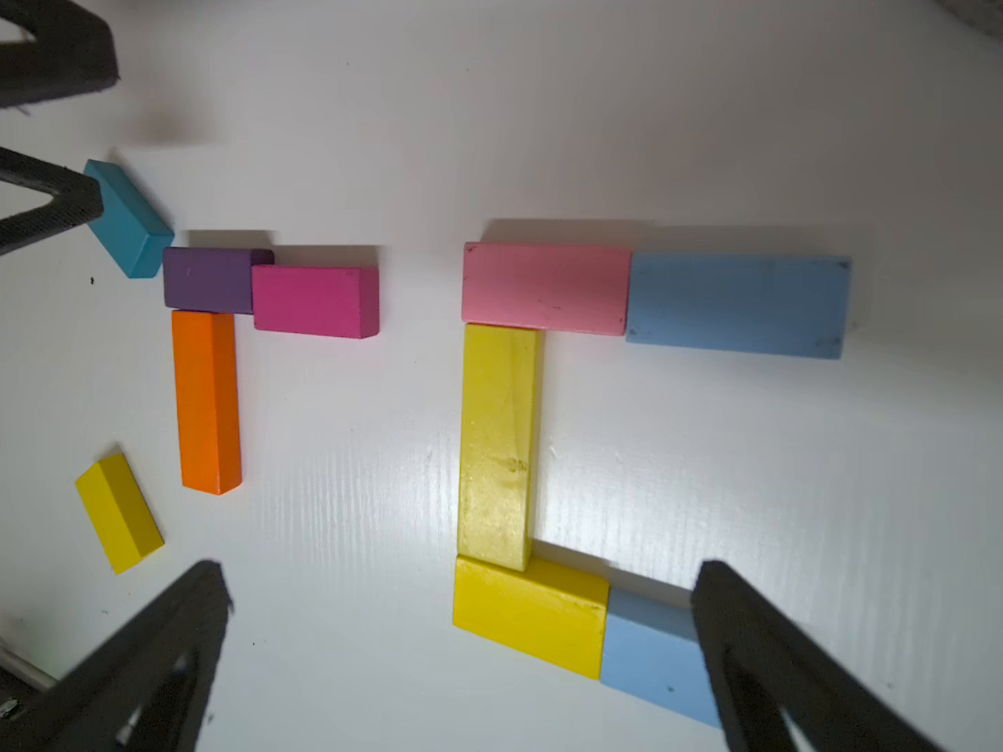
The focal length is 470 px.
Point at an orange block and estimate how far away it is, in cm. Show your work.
Position in the image: (200, 332)
Edge pixels: (202, 313), (211, 493)
Apparent size = √((211 - 202)² + (493 - 313)²) = 180 px
True size ≈ 8.6 cm
Distance from the camera = focal length · true size / apparent size = 470 · 8.6 / 180 = 22.5 cm
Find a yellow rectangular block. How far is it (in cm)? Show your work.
Position in the image: (541, 609)
Edge pixels: (455, 584), (604, 630)
Apparent size = √((604 - 455)² + (630 - 584)²) = 156 px
True size ≈ 5.8 cm
Distance from the camera = focal length · true size / apparent size = 470 · 5.8 / 156 = 17.5 cm
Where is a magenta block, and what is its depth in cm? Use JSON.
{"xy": [306, 300], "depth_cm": 20.0}
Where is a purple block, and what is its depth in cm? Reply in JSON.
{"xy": [209, 283], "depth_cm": 22.3}
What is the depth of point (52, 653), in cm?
32.2
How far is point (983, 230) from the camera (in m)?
0.132
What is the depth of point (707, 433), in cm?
16.3
